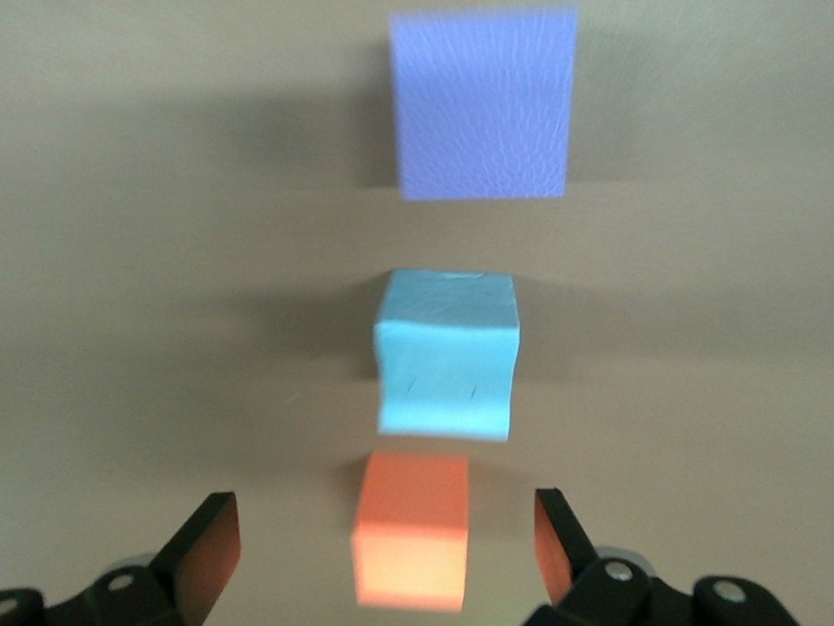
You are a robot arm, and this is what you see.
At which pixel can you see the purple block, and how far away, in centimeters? (484, 104), 16.7 centimetres
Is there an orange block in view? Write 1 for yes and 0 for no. 1
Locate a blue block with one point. (447, 368)
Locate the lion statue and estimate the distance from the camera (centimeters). This photo doesn't show any lion statue.
